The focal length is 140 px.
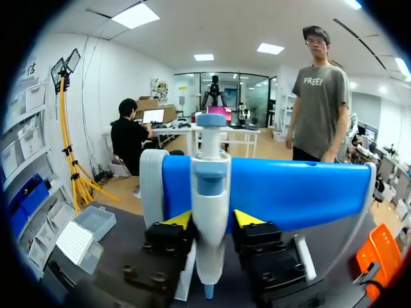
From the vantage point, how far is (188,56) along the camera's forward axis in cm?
340.3

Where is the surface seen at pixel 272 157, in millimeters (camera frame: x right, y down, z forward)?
(1245, -47, 2631)

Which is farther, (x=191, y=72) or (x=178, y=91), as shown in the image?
(x=178, y=91)

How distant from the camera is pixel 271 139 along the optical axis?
3.812m

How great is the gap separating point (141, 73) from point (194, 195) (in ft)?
12.942

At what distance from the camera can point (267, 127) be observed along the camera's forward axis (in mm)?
5192

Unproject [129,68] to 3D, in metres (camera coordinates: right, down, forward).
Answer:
(-1.916, -2.134, 2.174)

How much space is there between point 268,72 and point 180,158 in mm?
6011

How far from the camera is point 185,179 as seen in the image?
4.10 inches

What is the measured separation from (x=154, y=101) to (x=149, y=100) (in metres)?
0.282

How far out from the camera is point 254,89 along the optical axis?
4.843 metres

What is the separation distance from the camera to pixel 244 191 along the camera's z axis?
0.340ft

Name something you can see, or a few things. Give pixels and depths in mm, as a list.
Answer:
- blue stand [289, 193]: 101 mm
- white pipette [211, 174]: 76 mm

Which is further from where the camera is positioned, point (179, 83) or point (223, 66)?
point (179, 83)

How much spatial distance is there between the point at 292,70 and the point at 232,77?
7.969 feet

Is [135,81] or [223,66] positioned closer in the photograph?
[135,81]

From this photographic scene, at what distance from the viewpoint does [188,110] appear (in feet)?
17.693

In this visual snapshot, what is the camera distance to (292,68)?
3.074 meters
